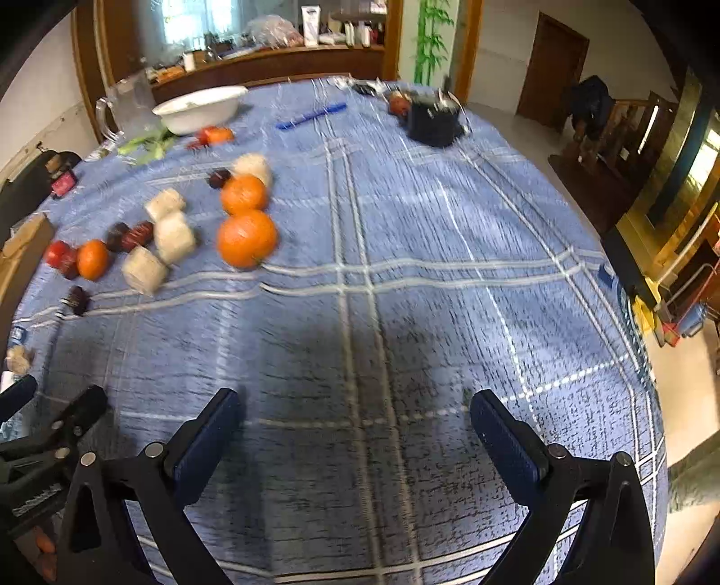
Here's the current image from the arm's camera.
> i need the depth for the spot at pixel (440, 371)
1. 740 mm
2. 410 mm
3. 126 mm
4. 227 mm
3.
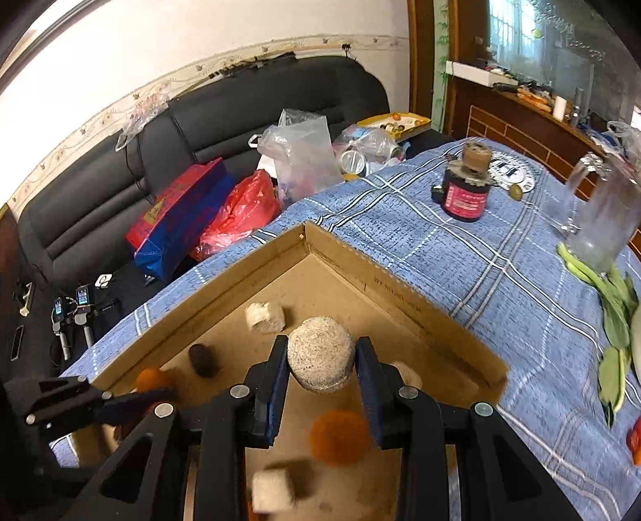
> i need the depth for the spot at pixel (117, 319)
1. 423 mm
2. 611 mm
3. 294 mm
2.
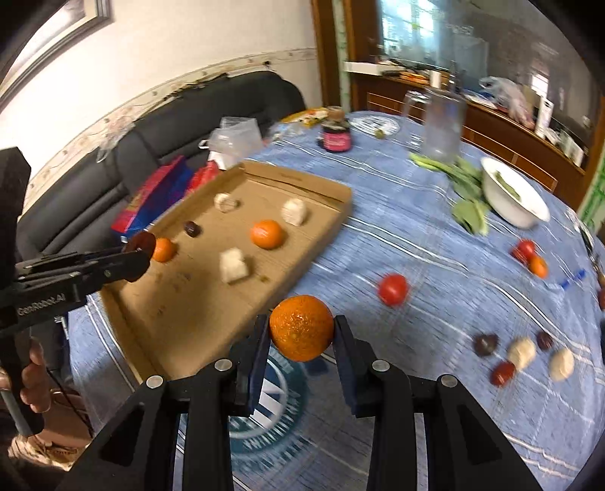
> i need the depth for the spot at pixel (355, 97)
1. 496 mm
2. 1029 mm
2.
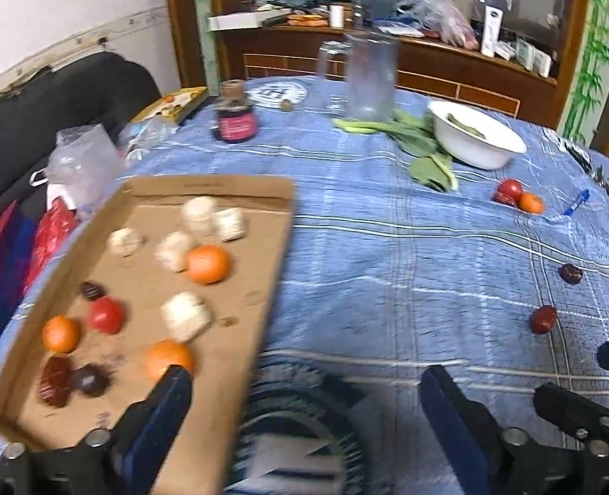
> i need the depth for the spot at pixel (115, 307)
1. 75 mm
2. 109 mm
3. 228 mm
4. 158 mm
3.
